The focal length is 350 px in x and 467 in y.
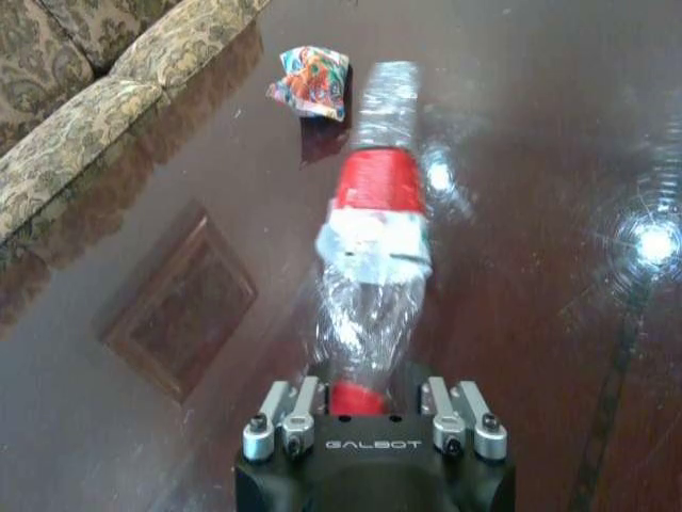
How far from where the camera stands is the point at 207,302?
1.064 ft

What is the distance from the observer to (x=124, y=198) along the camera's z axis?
51.5 cm

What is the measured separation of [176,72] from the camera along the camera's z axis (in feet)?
3.278

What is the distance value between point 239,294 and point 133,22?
56.65 inches

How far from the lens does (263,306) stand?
0.962ft

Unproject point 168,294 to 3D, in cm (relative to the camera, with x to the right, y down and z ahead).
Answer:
(-18.0, 2.5, 35.4)

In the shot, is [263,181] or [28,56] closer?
[263,181]

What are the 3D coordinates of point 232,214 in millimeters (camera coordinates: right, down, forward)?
(-125, -40, 387)

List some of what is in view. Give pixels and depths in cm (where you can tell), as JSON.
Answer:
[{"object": "red-white wrapper", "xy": [312, 81], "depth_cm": 42.0}, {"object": "crumpled clear bottle", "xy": [375, 229]}]

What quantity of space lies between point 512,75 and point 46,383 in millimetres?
519

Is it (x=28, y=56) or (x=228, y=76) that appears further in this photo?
(x=28, y=56)

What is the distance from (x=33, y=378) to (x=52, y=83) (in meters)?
1.234

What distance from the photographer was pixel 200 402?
0.874ft

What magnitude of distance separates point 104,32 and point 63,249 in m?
1.115

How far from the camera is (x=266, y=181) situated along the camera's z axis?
0.396 meters

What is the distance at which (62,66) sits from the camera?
4.027 ft

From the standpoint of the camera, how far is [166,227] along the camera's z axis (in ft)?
1.401

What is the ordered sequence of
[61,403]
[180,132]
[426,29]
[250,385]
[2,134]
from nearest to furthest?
[250,385]
[61,403]
[426,29]
[180,132]
[2,134]
